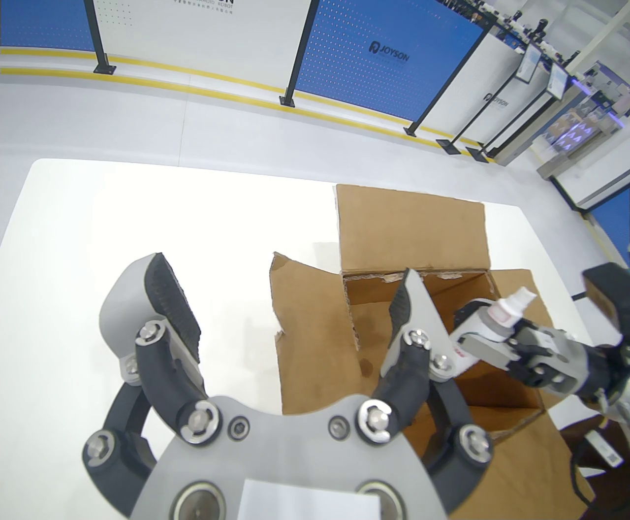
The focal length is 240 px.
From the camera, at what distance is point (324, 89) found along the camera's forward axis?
216.6 cm

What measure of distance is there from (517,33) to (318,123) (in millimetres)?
1958

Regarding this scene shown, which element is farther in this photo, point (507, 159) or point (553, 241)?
point (507, 159)

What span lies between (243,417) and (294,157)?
6.528ft

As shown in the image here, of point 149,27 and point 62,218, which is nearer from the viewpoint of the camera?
point 62,218

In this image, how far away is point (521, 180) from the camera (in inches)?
126.75

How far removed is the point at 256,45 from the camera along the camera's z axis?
1.774 metres

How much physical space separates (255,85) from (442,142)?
2.340 metres

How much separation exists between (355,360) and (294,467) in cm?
21.1

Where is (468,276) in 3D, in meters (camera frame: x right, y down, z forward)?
(0.302, 0.024, 0.406)

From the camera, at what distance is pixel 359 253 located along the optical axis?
0.314 m

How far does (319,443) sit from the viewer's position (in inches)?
2.50

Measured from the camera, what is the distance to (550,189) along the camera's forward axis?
11.457 feet

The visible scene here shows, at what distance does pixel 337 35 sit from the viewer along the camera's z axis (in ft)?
5.807

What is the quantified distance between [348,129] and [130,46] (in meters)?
1.926

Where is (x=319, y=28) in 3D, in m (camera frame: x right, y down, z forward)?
(0.167, -1.814, 1.719)

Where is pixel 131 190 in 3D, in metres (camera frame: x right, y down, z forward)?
(-0.314, -0.135, 0.431)

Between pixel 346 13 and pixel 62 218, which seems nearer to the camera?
pixel 62 218

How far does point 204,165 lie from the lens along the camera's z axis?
5.065 feet

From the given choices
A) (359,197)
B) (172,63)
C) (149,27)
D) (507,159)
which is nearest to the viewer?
(359,197)

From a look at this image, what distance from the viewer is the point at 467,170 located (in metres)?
2.754

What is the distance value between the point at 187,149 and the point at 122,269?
1488mm

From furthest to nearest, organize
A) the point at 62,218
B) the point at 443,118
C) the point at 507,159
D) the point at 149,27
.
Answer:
1. the point at 507,159
2. the point at 443,118
3. the point at 149,27
4. the point at 62,218
